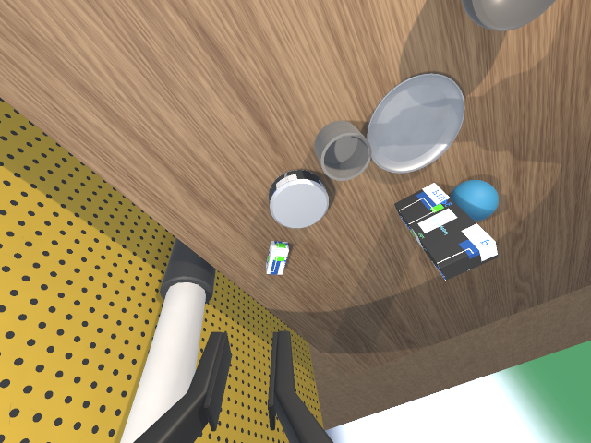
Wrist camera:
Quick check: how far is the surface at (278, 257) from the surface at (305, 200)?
12.7 centimetres.

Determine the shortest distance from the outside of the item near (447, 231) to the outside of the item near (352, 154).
12.0 centimetres.

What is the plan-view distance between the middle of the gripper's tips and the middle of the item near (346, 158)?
12.0 centimetres.

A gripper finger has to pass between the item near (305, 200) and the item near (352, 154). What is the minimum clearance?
1.9 centimetres.

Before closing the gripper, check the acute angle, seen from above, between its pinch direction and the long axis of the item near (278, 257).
77°.

